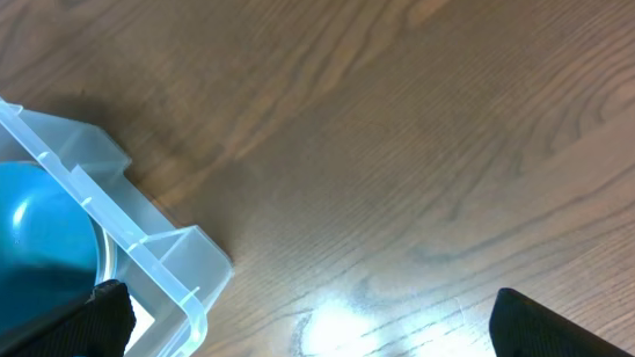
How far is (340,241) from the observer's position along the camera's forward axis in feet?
1.289

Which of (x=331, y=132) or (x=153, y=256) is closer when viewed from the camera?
(x=153, y=256)

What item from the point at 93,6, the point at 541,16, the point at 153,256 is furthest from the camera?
the point at 93,6

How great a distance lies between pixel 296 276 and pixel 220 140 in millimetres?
166

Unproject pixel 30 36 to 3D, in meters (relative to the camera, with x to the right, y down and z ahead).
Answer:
(-0.328, -0.162, 0.415)

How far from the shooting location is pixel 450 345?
0.388m

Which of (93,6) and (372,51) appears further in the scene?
(93,6)

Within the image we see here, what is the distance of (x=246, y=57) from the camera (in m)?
0.388

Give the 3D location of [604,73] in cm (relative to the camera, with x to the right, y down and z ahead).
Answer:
(26.3, -9.6, 34.9)

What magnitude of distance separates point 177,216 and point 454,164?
29.8cm

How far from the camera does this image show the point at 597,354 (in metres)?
0.062

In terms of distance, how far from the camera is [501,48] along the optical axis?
0.358 m

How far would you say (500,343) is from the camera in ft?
0.298

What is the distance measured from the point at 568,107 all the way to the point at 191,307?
0.377 m

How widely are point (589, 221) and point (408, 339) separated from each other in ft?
0.684

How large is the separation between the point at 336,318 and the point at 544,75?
1.031 ft

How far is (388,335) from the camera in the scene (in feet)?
1.297

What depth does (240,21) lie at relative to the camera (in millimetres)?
386

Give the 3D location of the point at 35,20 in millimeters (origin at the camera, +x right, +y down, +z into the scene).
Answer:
(-320, -180, 413)

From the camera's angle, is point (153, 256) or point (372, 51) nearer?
point (153, 256)

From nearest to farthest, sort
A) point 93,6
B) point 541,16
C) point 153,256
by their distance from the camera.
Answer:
point 153,256
point 541,16
point 93,6

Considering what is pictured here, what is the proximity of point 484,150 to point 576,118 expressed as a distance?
8.6cm

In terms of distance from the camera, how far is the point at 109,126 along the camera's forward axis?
0.413 m
